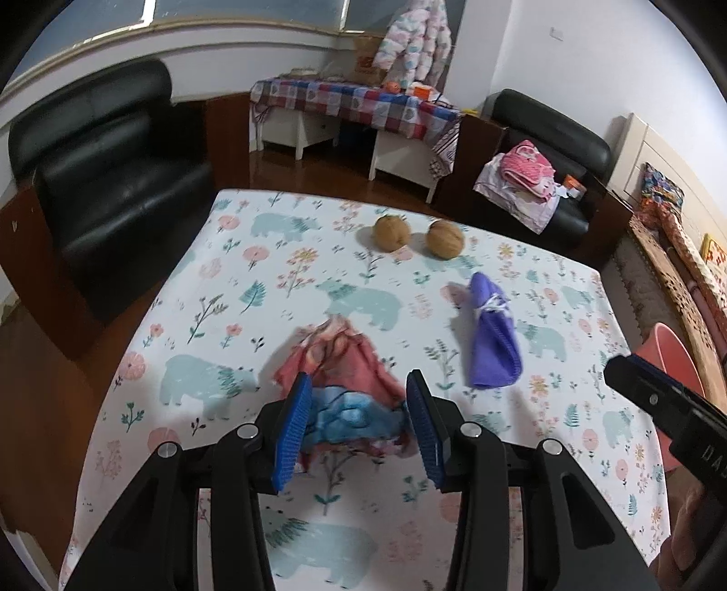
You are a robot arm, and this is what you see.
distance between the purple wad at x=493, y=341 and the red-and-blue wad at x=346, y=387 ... 119mm.
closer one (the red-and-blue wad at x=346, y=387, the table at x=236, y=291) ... The red-and-blue wad.
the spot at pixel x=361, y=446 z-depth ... 118mm.
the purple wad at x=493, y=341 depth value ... 186mm.
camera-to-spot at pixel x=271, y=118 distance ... 1459mm.
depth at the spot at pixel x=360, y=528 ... 113mm.
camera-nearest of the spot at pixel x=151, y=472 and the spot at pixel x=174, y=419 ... The spot at pixel x=151, y=472.
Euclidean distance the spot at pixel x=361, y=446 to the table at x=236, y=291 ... 149mm.
